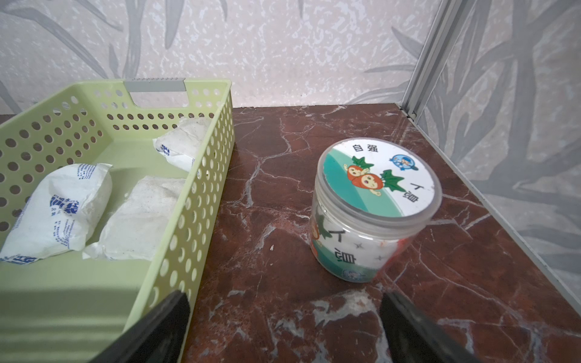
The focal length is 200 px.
**Of the two upright gridlines in a rule-of-thirds overlay, which one, right or left, is closer to the jar?**
right

**Suppose the image were accidentally flipped top-to-bottom. On which side of centre would the basket at <71, 301> then be, right or left?**
left

**Which side of the jar is its far side from the gripper, right or left, as the camera sees it?**
right

